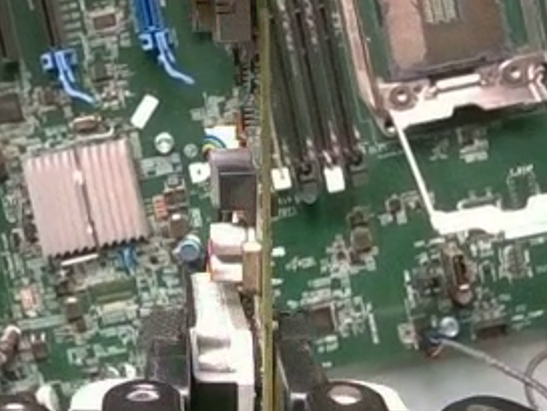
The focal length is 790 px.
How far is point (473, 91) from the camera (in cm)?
31.6
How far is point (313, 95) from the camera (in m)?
0.324
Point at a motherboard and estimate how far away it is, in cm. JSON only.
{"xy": [471, 49], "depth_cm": 32.1}
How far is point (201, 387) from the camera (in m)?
0.122
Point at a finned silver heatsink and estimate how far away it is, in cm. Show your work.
Position in the image: (85, 189)
Edge pixels: (33, 208), (137, 186)
Span in pixels = sqrt((137 - 33)**2 + (208 - 186)**2) = 106 px
Physical span ~ 4.4 cm
Distance = focal length * physical span / span in pixels = 790 * 4.4 / 106 = 32.8 cm
